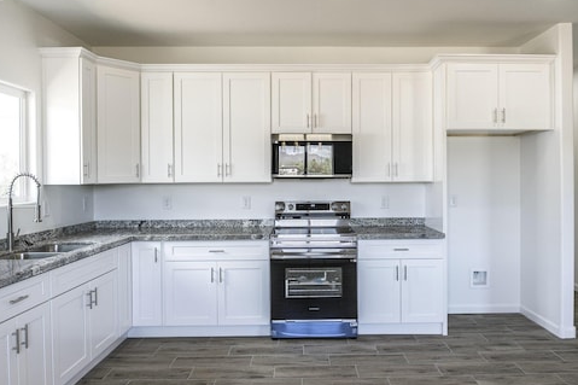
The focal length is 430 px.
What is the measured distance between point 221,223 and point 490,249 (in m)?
2.71

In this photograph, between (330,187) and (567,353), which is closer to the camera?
(567,353)

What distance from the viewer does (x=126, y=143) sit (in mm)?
3992

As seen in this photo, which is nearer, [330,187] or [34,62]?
[34,62]

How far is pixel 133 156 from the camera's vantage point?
404 centimetres

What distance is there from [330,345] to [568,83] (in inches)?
118

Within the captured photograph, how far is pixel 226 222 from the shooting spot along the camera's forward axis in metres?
4.36

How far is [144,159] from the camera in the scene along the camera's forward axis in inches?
161

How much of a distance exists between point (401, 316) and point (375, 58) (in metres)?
2.49

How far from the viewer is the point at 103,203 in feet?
14.5

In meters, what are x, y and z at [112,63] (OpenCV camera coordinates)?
(-1.55, -1.14, 3.88)

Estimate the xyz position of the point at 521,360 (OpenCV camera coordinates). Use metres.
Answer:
(1.75, 1.26, 3.20)

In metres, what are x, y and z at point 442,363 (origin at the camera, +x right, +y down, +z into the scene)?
(1.13, 1.26, 3.18)

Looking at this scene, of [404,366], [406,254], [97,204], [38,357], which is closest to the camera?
[38,357]

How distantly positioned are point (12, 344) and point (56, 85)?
219 cm

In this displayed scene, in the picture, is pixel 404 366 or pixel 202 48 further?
pixel 202 48

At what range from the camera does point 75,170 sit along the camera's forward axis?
3.63 metres

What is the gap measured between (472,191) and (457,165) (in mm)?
296

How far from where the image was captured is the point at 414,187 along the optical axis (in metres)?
4.28

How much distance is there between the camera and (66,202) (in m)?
3.95

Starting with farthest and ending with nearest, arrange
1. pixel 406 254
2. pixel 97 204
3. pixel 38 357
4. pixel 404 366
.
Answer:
1. pixel 97 204
2. pixel 406 254
3. pixel 404 366
4. pixel 38 357

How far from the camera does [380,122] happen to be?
4.01 metres

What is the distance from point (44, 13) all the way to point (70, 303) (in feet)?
7.69
